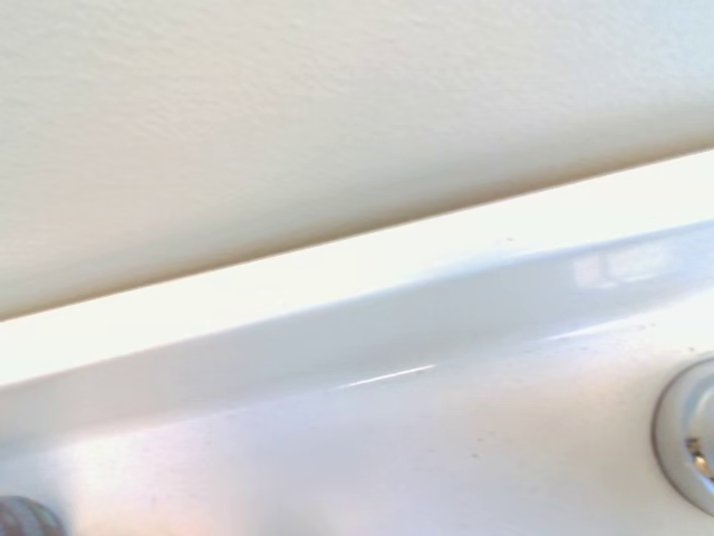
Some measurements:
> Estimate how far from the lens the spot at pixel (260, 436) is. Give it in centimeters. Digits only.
20.4
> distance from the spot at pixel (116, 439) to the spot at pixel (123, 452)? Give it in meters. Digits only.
0.005
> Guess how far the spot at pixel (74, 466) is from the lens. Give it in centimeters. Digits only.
20.8
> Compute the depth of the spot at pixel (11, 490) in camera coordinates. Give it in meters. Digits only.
0.206
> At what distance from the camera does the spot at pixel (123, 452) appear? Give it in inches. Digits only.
8.2
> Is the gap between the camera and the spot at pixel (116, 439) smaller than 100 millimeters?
nope
